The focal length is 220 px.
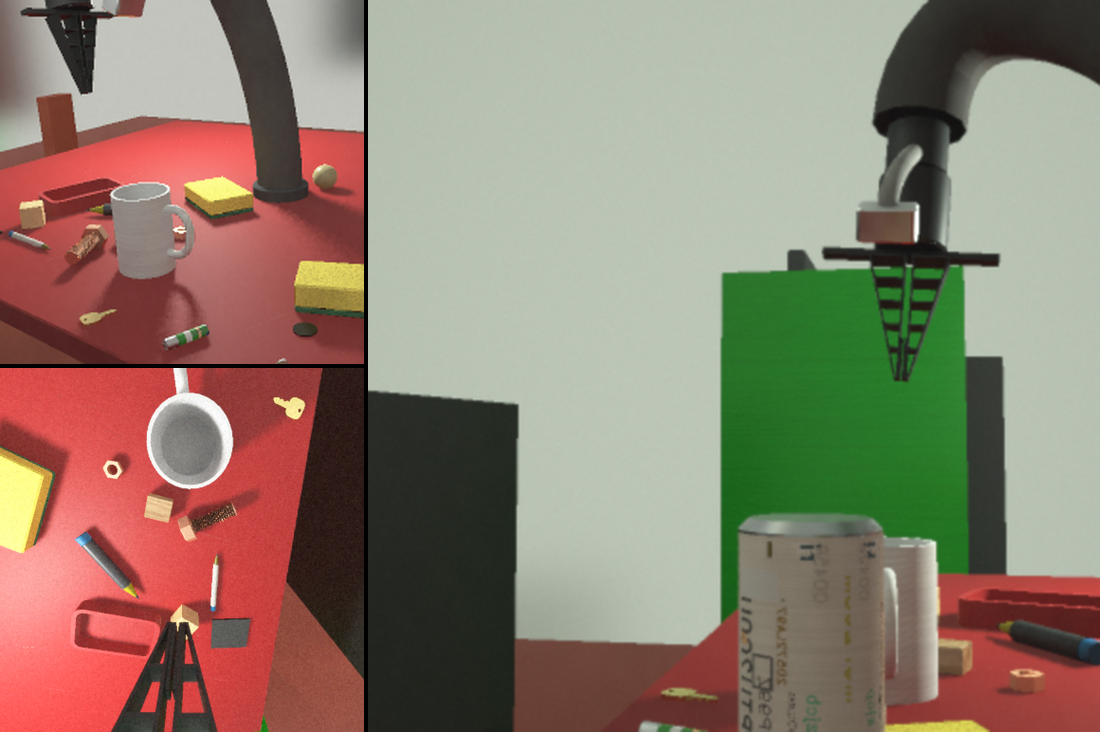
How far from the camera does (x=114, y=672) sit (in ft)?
1.41

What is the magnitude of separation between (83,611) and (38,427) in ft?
0.80

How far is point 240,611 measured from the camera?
0.37 m

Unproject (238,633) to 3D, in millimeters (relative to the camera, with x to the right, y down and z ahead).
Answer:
(104, 151, 383)

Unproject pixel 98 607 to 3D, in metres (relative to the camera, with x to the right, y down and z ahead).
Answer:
(-0.126, 0.089, 0.350)

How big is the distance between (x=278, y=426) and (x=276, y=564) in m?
0.19

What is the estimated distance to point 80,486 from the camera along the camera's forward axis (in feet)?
0.95

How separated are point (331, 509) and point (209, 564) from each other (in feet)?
2.14

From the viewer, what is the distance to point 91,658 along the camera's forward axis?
41.4 centimetres

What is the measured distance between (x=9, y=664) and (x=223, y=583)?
0.41m

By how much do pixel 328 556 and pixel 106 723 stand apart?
832mm

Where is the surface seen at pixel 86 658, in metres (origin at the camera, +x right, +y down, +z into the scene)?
(-0.171, 0.199, 0.414)

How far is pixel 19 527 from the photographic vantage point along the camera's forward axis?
28.3 centimetres

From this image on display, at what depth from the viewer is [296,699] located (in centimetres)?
179.6

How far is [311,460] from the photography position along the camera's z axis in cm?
84.0

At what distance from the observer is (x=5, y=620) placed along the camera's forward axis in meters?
0.38

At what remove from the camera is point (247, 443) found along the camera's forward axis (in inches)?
10.35
